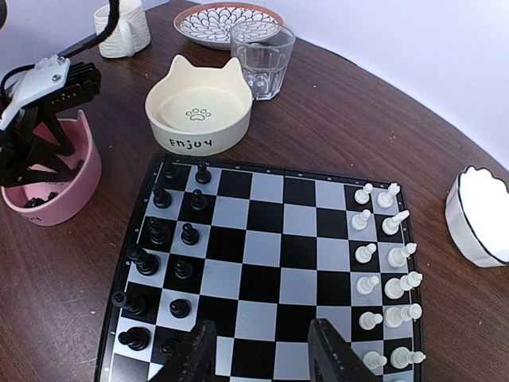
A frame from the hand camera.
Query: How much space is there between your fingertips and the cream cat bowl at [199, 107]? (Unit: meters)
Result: 0.296 meters
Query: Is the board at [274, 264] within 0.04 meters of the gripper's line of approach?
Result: no
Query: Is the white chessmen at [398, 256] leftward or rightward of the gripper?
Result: right
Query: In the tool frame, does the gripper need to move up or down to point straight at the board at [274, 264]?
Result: down
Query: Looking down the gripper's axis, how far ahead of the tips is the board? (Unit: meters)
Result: 0.117 meters
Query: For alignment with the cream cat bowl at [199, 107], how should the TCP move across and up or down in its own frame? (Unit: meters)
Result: 0.078 meters to the left / 0.051 meters up
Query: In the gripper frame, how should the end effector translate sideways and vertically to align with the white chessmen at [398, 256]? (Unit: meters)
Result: 0.130 meters to the right / 0.062 meters down
